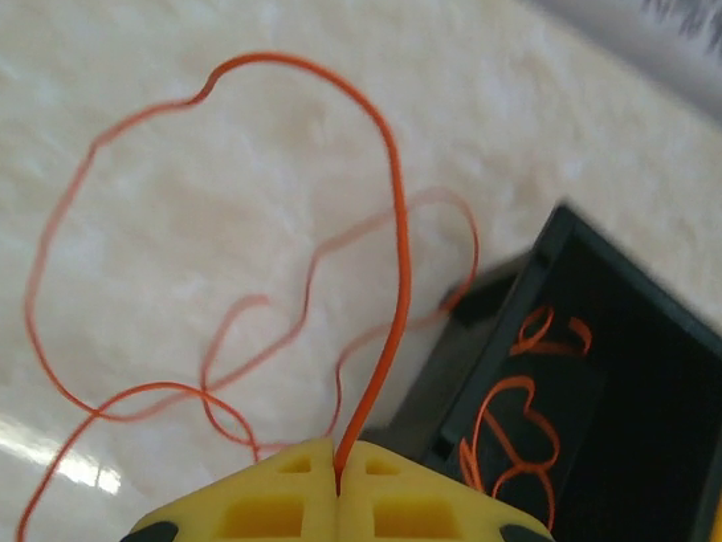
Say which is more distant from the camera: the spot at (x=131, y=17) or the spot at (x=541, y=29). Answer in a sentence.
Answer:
My answer is the spot at (x=541, y=29).
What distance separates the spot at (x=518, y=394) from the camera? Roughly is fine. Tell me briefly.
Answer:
Roughly 284 millimetres.
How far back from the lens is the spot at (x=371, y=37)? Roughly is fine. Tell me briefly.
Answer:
Somewhere near 327 millimetres.
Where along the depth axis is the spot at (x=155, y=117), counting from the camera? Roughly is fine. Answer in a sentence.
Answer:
The depth is 260 millimetres.
